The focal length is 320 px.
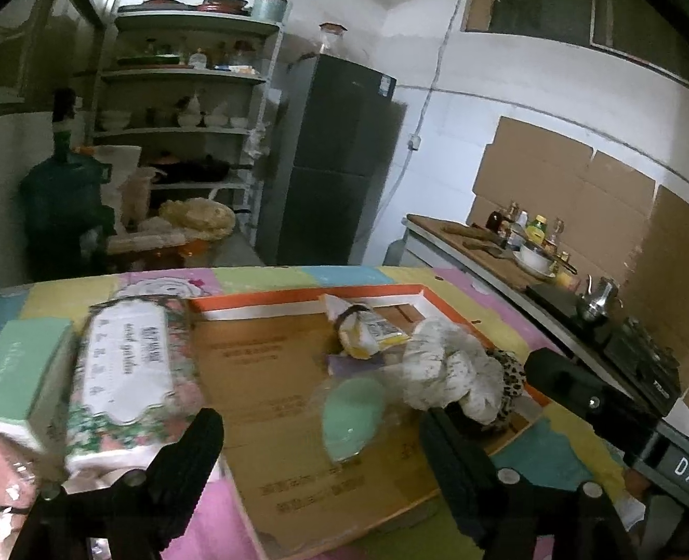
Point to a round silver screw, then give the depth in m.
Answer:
(136, 478), 0.060 m

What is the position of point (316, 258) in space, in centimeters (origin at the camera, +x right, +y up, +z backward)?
(-19.5, 15.0, -226.2)

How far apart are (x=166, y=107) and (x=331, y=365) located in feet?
6.683

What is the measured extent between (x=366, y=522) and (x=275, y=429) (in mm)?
91

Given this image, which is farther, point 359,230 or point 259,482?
point 359,230

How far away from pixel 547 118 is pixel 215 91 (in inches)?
74.99

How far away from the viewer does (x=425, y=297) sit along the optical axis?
1.379 ft

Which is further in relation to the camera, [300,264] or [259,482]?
[300,264]

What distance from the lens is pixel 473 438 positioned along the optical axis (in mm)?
237

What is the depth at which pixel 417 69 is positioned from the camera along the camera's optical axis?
6.056 feet

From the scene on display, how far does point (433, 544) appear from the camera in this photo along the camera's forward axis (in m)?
0.147

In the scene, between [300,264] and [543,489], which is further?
[300,264]

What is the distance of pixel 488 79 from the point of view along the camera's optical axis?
4.719 ft

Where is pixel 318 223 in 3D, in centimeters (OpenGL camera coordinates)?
(-16.8, 37.9, -211.4)

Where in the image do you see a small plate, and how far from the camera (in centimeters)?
(354, 416), 19.2 centimeters

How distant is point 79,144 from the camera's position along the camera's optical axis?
1106 mm

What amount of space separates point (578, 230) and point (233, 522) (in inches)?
61.40

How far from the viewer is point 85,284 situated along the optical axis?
293 millimetres

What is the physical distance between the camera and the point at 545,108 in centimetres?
120.3
